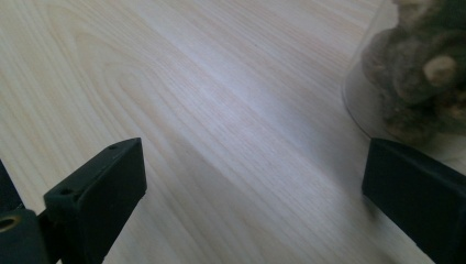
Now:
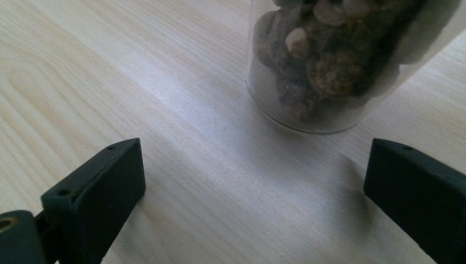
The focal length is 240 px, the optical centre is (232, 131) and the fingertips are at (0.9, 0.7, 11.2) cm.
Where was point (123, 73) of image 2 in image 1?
[219, 81]
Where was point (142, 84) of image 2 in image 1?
[237, 93]
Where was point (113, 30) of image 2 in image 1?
[208, 39]
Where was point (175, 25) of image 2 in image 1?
[267, 37]
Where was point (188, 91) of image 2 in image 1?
[282, 104]
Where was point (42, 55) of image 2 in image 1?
[145, 61]
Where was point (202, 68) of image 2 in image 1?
[296, 82]
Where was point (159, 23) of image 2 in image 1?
[252, 34]
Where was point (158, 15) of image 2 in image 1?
[251, 26]
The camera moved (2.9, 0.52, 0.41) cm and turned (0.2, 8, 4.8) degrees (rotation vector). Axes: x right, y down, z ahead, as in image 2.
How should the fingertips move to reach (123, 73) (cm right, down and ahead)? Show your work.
In image 1: (219, 81)
Lens distortion: small
Without the rotation = (219, 81) rotated by (-0.2, -8, -4.8) degrees = (181, 84)
Shift in x = 181 - 123 = 58 px
Pixels from centre = 181 - 232 = -51 px
Depth = (focal length · move right - pixels from centre · move ahead) / shift = (240 · 2.9 - (-51) · 0.41) / 58 = (696 - (-20.91)) / 58 = 716.91 / 58 = 12.4 cm
Right of the camera = (x - centre x) · depth / focal length = (123 - 232) · 12.4 / 240 = -5.6 cm
Down from the camera = (y - centre y) · depth / focal length = (73 - 131) · 12.4 / 240 = -3.0 cm
From the fingertips = (right, down, depth) - fingertips = (-5.6, -3.0, 12.4) - (0.9, 0.7, 11.2) = (-6.5, -3.7, 1.2) cm
Between the fingers? no
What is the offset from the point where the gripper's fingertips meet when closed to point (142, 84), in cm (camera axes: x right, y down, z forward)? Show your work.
In image 1: (237, 93)
Lens distortion: small
Without the rotation = (237, 93) rotated by (-0.2, -8, -4.8) degrees = (200, 95)
Shift in x = 200 - 142 = 58 px
Pixels from centre = 200 - 232 = -32 px
Depth = (focal length · move right - pixels from centre · move ahead) / shift = (240 · 2.9 - (-32) · 0.41) / 58 = (696 - (-13.12)) / 58 = 709.12 / 58 = 12.2 cm
Right of the camera = (x - centre x) · depth / focal length = (142 - 232) · 12.2 / 240 = -4.6 cm
Down from the camera = (y - centre y) · depth / focal length = (84 - 131) · 12.2 / 240 = -2.4 cm
From the fingertips = (right, down, depth) - fingertips = (-4.6, -2.4, 12.2) - (0.9, 0.7, 11.2) = (-5.5, -3.1, 1.0) cm
Between the fingers? no
